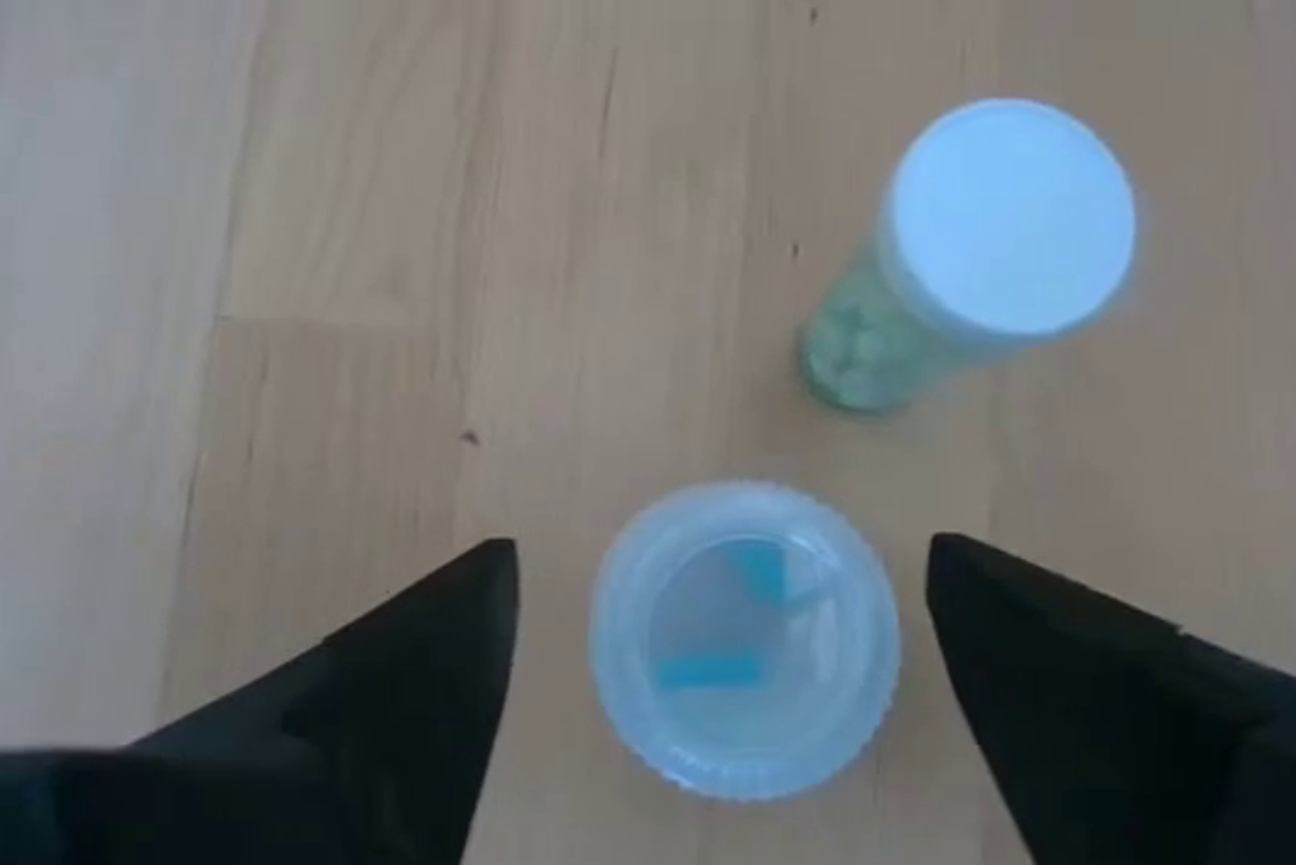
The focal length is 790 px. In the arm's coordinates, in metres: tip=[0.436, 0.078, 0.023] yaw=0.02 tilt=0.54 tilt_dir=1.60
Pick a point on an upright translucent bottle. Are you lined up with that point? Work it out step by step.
Upright translucent bottle: pixel (743, 635)
Going straight down, the gripper lands at: (743, 571)
Error right in the image ~ -0.003 m
Error up in the image ~ -0.006 m
Image right, in the arm's axes = (cos(yaw), sin(yaw)) = (cos(0.02), sin(0.02)) = (1.000, 0.020)
Image up, in the arm's axes = (-sin(yaw), cos(yaw)) = (-0.020, 1.000)
Move = error right * image right + error up * image up = -0.003 * (1.000, 0.020) + (-0.006) * (-0.020, 1.000) = (-0.003, -0.006) m
New position = tip + move = (0.436, 0.078) + (-0.003, -0.006) = (0.433, 0.072) m
Distance to move = sqrt((-0.003)**2 + (-0.006)**2) = 0.007 m
Lined up (within 0.02 m)? 0.007 < 0.02, so yes
